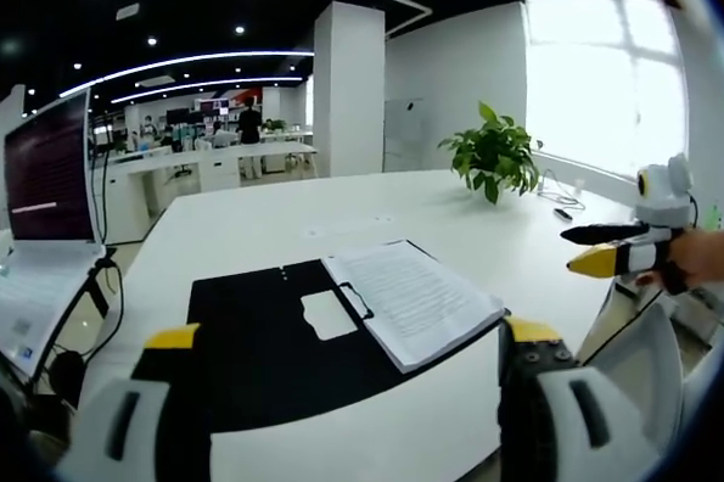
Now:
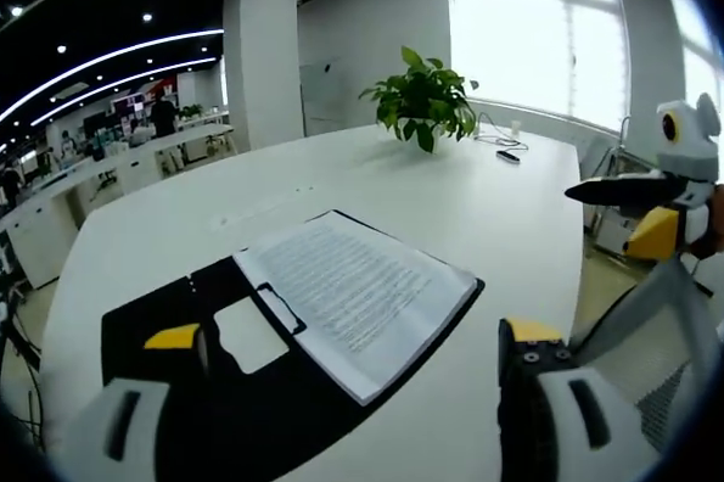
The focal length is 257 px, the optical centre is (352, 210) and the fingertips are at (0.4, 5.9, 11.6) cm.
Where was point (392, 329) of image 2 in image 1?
[435, 327]
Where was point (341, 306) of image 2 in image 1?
[401, 306]
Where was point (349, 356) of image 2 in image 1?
[401, 339]
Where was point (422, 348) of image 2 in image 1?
[453, 344]
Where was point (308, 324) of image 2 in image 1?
[375, 314]
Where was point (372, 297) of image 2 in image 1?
[426, 304]
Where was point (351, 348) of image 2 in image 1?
[402, 334]
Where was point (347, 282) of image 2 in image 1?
[409, 292]
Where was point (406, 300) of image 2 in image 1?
[450, 311]
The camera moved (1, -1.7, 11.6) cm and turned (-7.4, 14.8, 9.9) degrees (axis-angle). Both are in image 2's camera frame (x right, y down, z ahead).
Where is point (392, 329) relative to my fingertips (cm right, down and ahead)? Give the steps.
In image 1: (435, 327)
Lens distortion: too large to triangulate
Estimated depth ~ 24.4 cm
Right of the camera ~ 4.2 cm
Down from the camera ~ 12.4 cm
From the fingertips = (right, down, depth) - fingertips = (4.2, 12.4, 24.4) - (0.4, 5.9, 11.6) = (3.8, 6.5, 12.8) cm
Between the fingers? no
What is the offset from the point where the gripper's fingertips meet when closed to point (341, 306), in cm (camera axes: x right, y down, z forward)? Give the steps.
In image 1: (401, 306)
Lens distortion: too large to triangulate
Estimated depth ~ 27.9 cm
Right of the camera ~ -1.2 cm
Down from the camera ~ 11.0 cm
From the fingertips = (right, down, depth) - fingertips = (-1.2, 11.0, 27.9) - (0.4, 5.9, 11.6) = (-1.6, 5.1, 16.3) cm
Between the fingers? no
